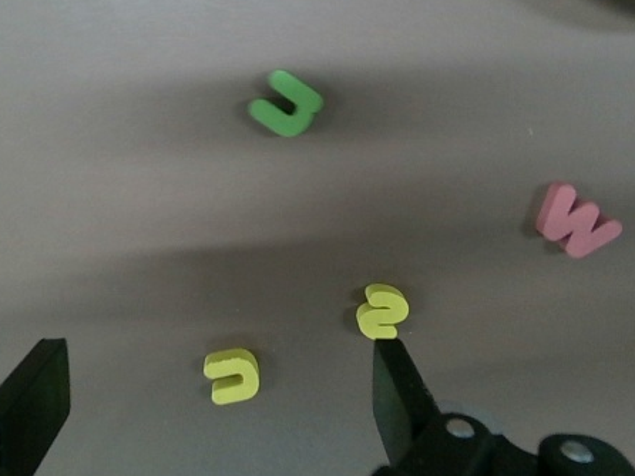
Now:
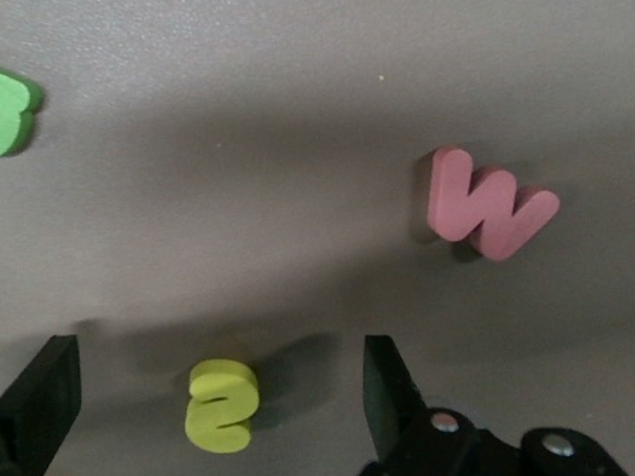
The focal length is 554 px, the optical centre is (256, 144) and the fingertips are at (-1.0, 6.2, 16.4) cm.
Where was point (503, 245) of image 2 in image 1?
[580, 249]
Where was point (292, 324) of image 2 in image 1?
[435, 271]
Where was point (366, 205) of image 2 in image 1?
[500, 207]
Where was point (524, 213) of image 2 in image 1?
[599, 231]
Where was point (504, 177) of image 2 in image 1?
[592, 207]
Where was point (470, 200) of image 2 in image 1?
[568, 218]
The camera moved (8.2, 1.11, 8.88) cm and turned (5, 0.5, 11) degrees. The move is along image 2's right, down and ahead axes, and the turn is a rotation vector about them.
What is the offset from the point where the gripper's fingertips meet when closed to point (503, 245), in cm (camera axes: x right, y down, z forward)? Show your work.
In image 1: (580, 249)
Lens distortion: small
With the camera's turn undone = (580, 249) rotated by (-5, -0.5, -11) degrees = (597, 234)
Shift in x = 597 − 503 = 94 px
Pixels from centre = 597 − 256 = 341 px
Depth = (focal length × move right − pixels from centre × move ahead) ÷ shift = (554 × 8.2 − 341 × 8.88) ÷ 94 = (4542.8 − 3028.08) ÷ 94 = 1514.72 ÷ 94 = 16.1 cm
Right of the camera = (x − centre x) × depth ÷ focal length = (503 − 256) × 16.1 ÷ 554 = 7.2 cm
Down from the camera = (y − centre y) × depth ÷ focal length = (245 − 144) × 16.1 ÷ 554 = 2.9 cm
Offset = (right, down, depth) − fingertips = (7.2, 2.9, 16.1) − (-1.0, 6.2, 16.4) = (8.2, -3.3, -0.3) cm
Between the fingers? no
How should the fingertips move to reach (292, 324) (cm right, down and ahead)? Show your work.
In image 1: (435, 271)
Lens distortion: small
With the camera's turn undone = (435, 271) rotated by (-5, -0.5, -11) degrees = (459, 285)
Shift in x = 459 − 292 = 167 px
Pixels from centre = 459 − 256 = 203 px
Depth = (focal length × move right − pixels from centre × move ahead) ÷ shift = (554 × 8.2 − 203 × 8.88) ÷ 167 = (4542.8 − 1802.64) ÷ 167 = 2740.16 ÷ 167 = 16.4 cm
Right of the camera = (x − centre x) × depth ÷ focal length = (292 − 256) × 16.4 ÷ 554 = 1.1 cm
Down from the camera = (y − centre y) × depth ÷ focal length = (324 − 144) × 16.4 ÷ 554 = 5.3 cm
Offset = (right, down, depth) − fingertips = (1.1, 5.3, 16.4) − (-1.0, 6.2, 16.4) = (2.1, -0.9, 0.0) cm
Between the fingers? maybe
